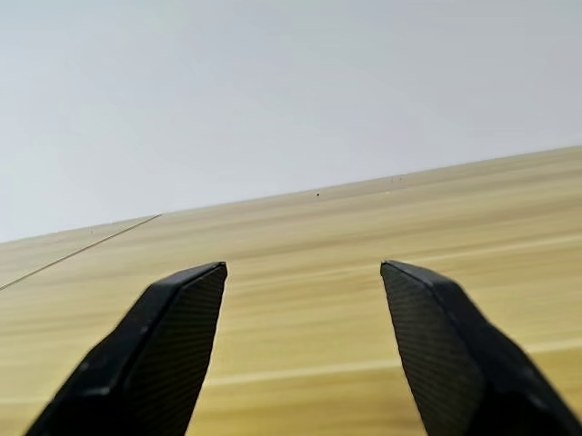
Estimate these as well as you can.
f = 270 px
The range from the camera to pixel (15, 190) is five hundred seventy-five millimetres.
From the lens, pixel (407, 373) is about eighty-three millimetres away.
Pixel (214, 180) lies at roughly five hundred fifty-five millimetres from the camera.
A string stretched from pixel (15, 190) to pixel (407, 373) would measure eight hundred six millimetres.
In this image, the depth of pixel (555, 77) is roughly four hundred sixty-two millimetres.
